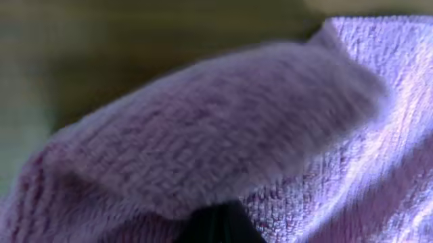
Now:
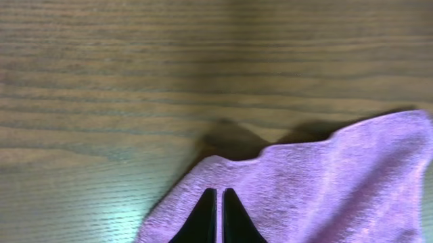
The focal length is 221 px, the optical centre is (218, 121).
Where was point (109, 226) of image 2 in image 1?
out of view
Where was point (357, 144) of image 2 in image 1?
[411, 103]
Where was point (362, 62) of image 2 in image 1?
out of view
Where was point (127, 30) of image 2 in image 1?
out of view
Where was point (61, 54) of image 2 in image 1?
out of view
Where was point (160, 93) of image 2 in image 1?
out of view
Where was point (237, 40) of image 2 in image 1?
out of view
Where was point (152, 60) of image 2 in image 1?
out of view
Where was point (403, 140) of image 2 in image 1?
out of view
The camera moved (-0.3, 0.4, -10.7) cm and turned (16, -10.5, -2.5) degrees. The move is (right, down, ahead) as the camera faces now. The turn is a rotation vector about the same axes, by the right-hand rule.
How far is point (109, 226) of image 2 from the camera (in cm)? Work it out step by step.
Match in image 1: out of view, so can't triangulate
Depth by eye ~ 17.7 cm
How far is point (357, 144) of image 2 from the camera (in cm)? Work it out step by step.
Match in image 1: (411, 103)
Lens distortion: small
With the camera's turn undone = (411, 103) rotated by (-16, 10.5, 2.5) degrees = (503, 180)
Shift in x = 503 - 357 = 146 px
Pixels from centre = 503 - 218 = 285 px
Depth = (focal length * move right - pixels from centre * move ahead) / shift = (221 * (-0.3) - 285 * (-10.7)) / 146 = (-66.3 - (-3049.5)) / 146 = 2983.2 / 146 = 20.4 cm
